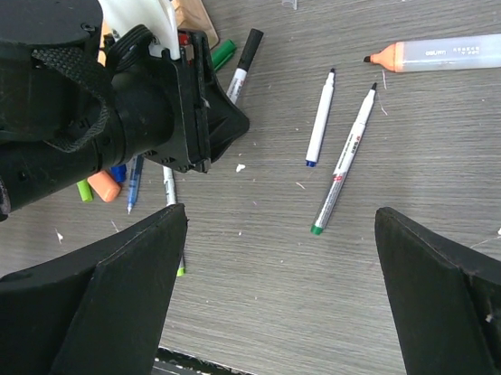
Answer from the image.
| the blue-inked pen at (131, 203) approach depth from the jaw tips | 144 mm. |
| fingertip-to-green cap at (223, 53) distance | 249 mm. |
| the white pen at (312, 155) sideways distance from gripper | Right by 26 mm. |
| the blue-inked pen at (131, 203) left/right from fingers | Left by 169 mm. |
| the white pen at (312, 155) distance along gripper axis | 124 mm. |
